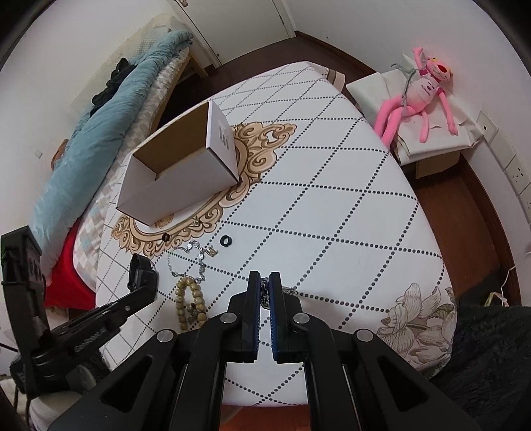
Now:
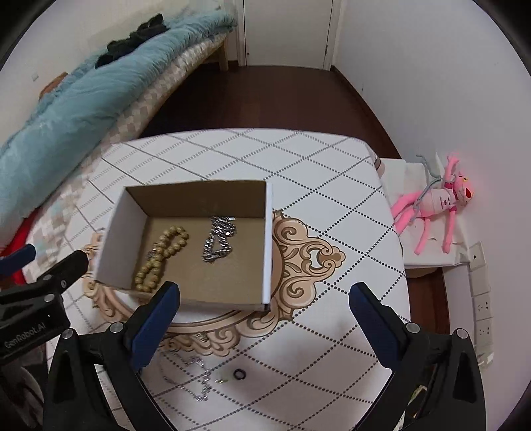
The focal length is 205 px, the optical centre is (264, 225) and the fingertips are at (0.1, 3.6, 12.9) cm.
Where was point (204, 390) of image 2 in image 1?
[201, 271]
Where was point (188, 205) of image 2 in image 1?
[174, 148]
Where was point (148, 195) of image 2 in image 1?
[148, 153]
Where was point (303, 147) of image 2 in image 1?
[253, 84]
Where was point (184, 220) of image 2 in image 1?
[178, 162]
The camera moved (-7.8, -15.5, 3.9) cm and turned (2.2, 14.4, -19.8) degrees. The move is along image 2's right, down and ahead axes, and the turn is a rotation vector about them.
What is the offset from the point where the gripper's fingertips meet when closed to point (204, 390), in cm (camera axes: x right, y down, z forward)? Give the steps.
In image 1: (201, 271)
Lens distortion: too large to triangulate
Estimated depth ≈ 16.0 cm
Right of the camera ≈ -6.4 cm
Down from the camera ≈ 17.9 cm
From the fingertips = (right, down, depth) - fingertips = (-6.4, 17.9, 16.0) - (0.1, 3.6, 12.9) = (-6.5, 14.3, 3.1) cm
Between the fingers? no
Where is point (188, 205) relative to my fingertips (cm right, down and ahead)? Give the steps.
In image 1: (174, 148)
Lens distortion: too large to triangulate
Estimated depth ≈ 23.4 cm
Right of the camera ≈ -9.1 cm
Down from the camera ≈ -2.4 cm
From the fingertips = (right, down, depth) - fingertips = (-9.1, -2.4, 23.4) - (0.1, 3.6, 12.9) = (-9.2, -6.0, 10.5) cm
Between the fingers? no
